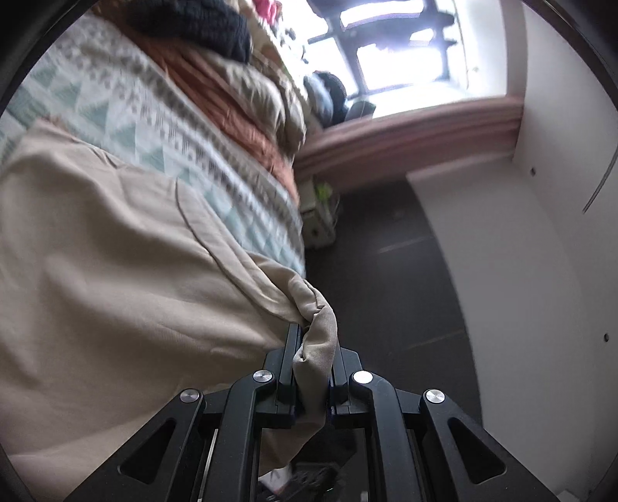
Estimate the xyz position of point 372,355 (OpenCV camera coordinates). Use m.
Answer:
(0.392, 0.549, 1.414)

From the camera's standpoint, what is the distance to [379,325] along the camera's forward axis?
1471 millimetres

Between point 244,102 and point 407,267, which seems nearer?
point 244,102

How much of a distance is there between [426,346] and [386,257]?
680 mm

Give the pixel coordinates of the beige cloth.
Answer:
[116,270]

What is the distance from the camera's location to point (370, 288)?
159.0 cm

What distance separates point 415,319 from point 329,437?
112.6 cm

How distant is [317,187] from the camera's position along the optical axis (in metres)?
1.58

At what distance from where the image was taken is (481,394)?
104.3 centimetres

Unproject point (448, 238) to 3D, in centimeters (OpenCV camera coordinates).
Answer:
(99.6, -21.7, 151.0)

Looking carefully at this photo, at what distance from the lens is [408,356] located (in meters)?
1.32

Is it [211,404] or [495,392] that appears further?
[495,392]

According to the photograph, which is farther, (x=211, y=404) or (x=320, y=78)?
(x=320, y=78)

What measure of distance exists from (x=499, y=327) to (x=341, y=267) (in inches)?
48.17

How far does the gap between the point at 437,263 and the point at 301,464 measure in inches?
60.43

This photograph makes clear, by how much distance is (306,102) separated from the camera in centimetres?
123.9

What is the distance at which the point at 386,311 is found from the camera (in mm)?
1487

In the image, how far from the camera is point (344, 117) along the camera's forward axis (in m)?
1.46

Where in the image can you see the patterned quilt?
[128, 104]
